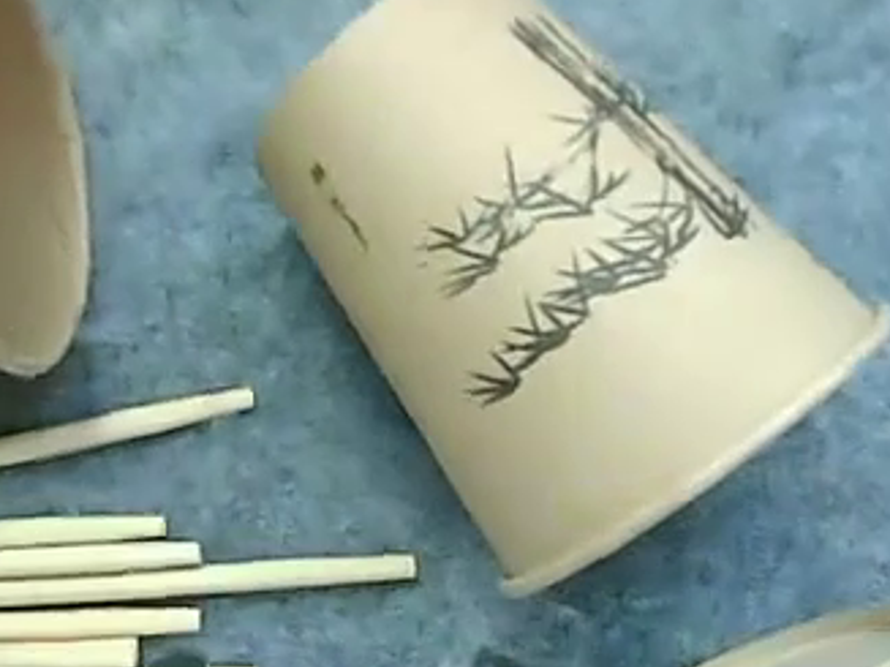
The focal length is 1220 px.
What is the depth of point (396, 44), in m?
0.186
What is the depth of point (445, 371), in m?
0.190
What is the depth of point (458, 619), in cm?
24.4
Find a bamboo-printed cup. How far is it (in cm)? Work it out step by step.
Position in the image: (583, 268)
Endpoints: (364, 14), (719, 479)
Size in the image = √((719 - 364)² + (479 - 14)²) = 585 px
Physical size ≈ 8.7 cm
Distance = focal length · physical size / size in the image = 1220 · 8.7 / 585 = 18.1 cm
